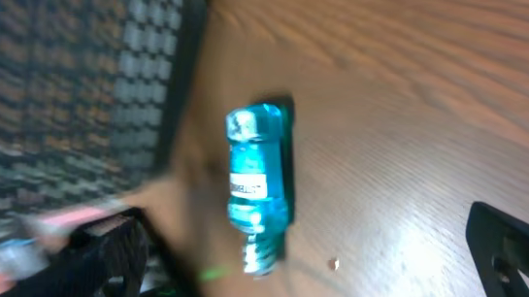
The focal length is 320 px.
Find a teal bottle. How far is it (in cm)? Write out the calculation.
Location: (257, 120)
Opposite edges: (257, 104), (259, 275)
Size in the image = √((259 - 257)² + (275 - 104)²) = 171 px
Physical size ≈ 17.6 cm
Distance = focal length · physical size / size in the image = 320 · 17.6 / 171 = 32.9 cm
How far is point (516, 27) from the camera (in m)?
0.200
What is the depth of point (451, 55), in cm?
22.6
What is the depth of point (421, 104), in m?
0.241
